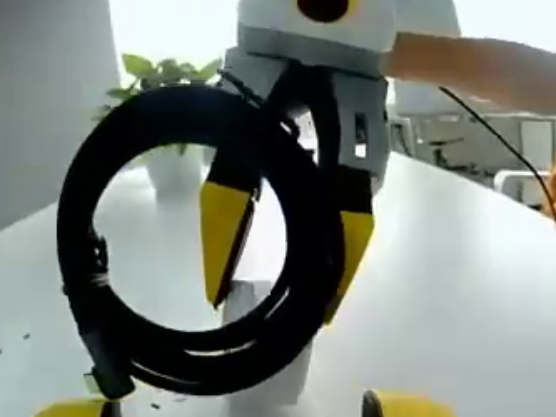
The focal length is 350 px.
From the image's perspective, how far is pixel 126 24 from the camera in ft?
6.50

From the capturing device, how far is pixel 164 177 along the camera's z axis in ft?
2.70

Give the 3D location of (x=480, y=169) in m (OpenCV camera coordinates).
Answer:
(1.358, -0.281, 2.088)

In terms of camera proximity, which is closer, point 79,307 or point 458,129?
point 79,307

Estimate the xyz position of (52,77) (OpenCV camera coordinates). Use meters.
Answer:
(-1.469, -0.921, 1.908)

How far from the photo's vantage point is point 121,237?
527 millimetres

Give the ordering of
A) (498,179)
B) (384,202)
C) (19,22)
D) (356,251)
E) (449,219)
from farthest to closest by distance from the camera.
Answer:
(19,22)
(498,179)
(384,202)
(449,219)
(356,251)

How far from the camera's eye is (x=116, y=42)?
198.8 cm

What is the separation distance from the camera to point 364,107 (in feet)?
0.57

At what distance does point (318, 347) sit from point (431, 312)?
91 mm

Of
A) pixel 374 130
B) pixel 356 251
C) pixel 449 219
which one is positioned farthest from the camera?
pixel 449 219

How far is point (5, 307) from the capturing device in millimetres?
314

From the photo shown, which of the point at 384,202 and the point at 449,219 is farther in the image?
the point at 384,202

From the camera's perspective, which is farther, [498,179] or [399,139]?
[399,139]

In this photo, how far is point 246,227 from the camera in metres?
0.14

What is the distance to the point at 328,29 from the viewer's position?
15.5 centimetres

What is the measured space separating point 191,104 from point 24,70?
2.61 metres

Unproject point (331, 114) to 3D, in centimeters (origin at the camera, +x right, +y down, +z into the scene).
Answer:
(2.8, -4.8, 17.6)

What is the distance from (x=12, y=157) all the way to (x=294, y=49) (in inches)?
102.46

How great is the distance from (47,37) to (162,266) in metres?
2.38

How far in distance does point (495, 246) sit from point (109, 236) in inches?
22.00

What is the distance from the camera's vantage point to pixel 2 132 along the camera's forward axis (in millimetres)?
1908

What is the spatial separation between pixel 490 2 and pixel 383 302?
2866 millimetres
